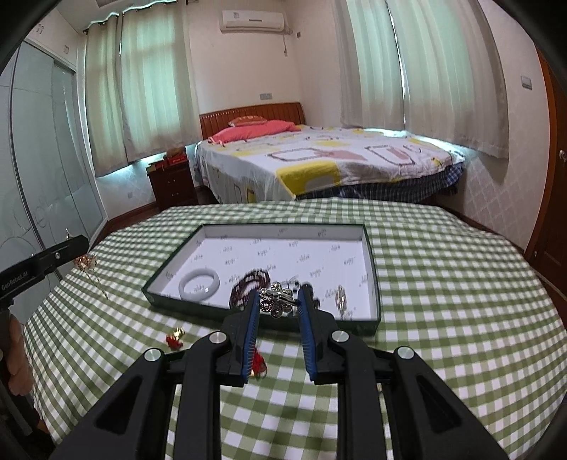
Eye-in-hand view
depth at the spot at <170, 199> (centimeters) ... 207.7
depth reading for the spot at <323, 98> (centimeters) ... 216.7
the spot at <385, 158> camera distance (centimeters) ... 85.4
the spot at <394, 216> camera depth (centimeters) ... 49.0
the spot at <442, 298> depth (centimeters) ... 23.6
